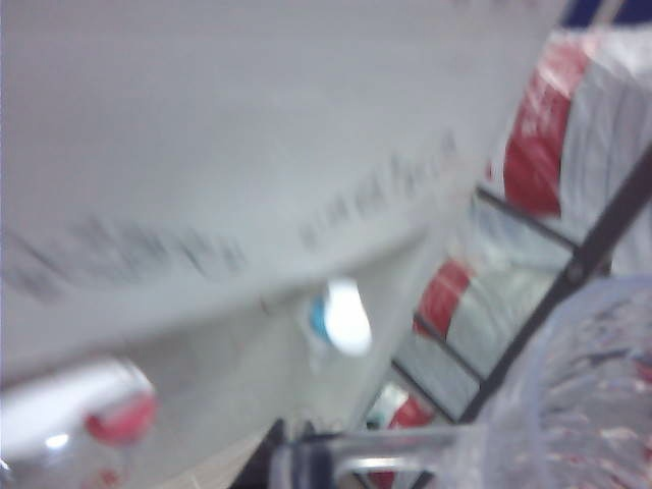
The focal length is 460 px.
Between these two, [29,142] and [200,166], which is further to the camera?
[200,166]

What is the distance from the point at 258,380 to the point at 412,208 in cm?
17.3

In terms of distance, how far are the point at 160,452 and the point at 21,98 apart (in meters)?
0.268

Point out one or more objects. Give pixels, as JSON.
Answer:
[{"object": "cold water outlet", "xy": [334, 318]}]

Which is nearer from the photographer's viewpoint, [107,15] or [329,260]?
[107,15]

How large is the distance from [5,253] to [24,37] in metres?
0.053

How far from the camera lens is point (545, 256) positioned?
46.3 centimetres

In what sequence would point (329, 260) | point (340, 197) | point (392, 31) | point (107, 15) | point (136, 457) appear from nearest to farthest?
point (107, 15) < point (392, 31) < point (340, 197) < point (329, 260) < point (136, 457)

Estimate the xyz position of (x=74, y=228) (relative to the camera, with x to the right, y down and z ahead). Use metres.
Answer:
(-0.067, -0.004, 0.120)

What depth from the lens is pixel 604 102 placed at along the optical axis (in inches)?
15.26

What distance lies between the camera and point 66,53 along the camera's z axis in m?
0.095

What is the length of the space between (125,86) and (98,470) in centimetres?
25.3

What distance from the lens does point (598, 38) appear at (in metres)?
0.427

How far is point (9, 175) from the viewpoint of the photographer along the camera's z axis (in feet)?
0.338

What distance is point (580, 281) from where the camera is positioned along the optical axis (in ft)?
1.310

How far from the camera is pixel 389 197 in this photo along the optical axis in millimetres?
199

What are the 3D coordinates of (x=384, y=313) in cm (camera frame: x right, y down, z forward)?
(3.2, 4.4, 30.0)

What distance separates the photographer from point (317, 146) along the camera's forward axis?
15.3 centimetres
